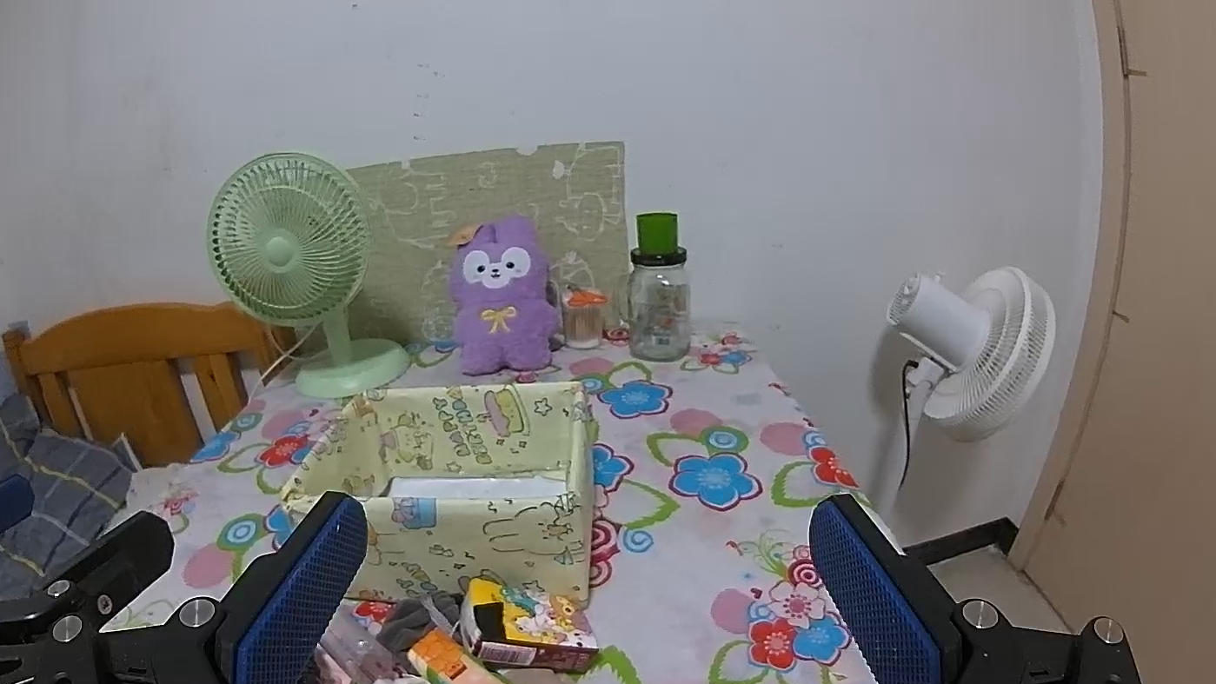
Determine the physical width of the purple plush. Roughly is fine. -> 0.12 m.
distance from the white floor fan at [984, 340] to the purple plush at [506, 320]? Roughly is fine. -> 0.69 m.
